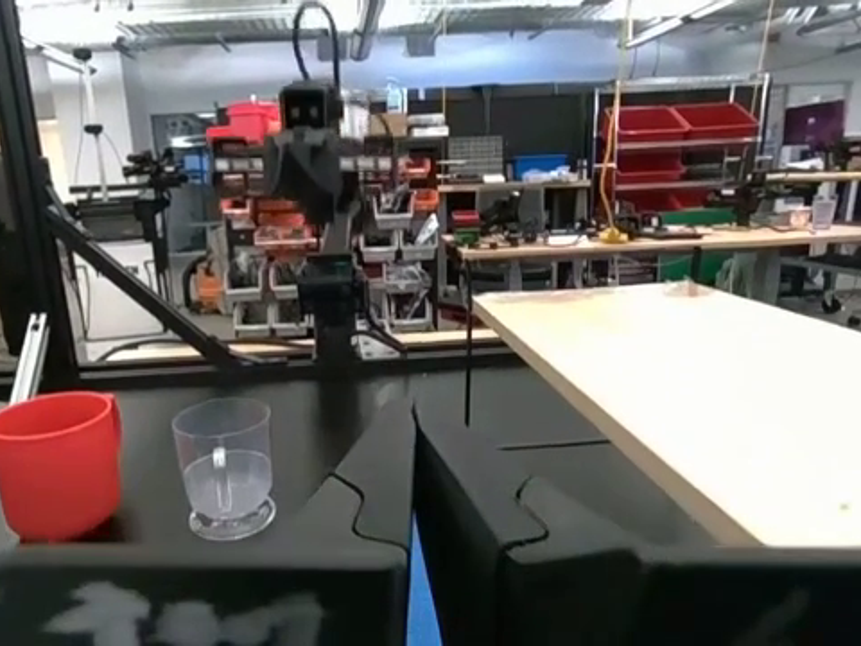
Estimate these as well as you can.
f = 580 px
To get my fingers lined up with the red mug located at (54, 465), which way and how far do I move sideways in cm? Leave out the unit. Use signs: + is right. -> -22.0
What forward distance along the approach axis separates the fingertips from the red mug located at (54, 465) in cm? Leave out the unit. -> 24.7
